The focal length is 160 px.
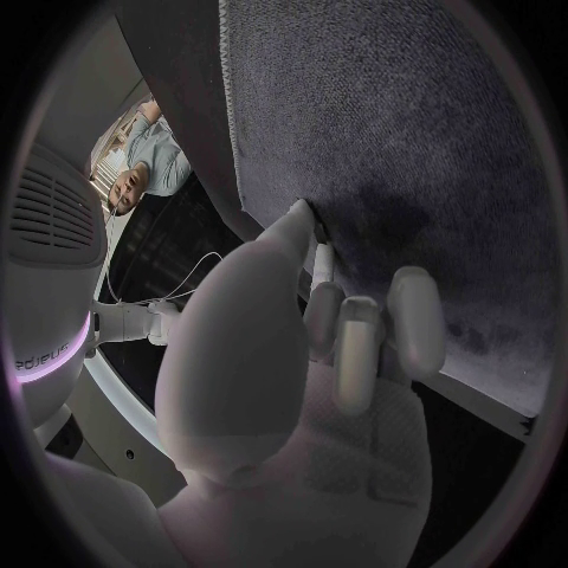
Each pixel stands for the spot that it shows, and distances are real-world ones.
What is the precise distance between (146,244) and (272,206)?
1.267 m

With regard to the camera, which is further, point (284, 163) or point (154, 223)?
point (154, 223)

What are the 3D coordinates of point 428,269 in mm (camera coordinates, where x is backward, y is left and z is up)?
(-64, -75, 6)

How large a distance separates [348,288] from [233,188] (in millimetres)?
180

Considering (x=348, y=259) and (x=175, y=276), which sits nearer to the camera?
(x=348, y=259)

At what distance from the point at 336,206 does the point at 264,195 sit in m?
0.082

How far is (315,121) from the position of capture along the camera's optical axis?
0.054m

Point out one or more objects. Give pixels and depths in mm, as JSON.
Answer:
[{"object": "mat", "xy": [401, 142], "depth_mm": 37}]

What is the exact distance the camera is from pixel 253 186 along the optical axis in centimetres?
14.4

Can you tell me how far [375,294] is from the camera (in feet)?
0.446

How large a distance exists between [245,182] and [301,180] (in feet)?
0.266

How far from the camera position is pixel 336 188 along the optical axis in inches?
3.09

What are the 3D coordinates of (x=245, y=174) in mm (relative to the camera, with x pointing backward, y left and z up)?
(-135, 38, 82)

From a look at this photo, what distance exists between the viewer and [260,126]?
7.4 cm

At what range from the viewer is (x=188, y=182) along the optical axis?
92.2 centimetres

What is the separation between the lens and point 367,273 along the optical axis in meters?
0.121

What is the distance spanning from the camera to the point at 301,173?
88 millimetres

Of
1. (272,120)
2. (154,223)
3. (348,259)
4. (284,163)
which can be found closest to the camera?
(272,120)
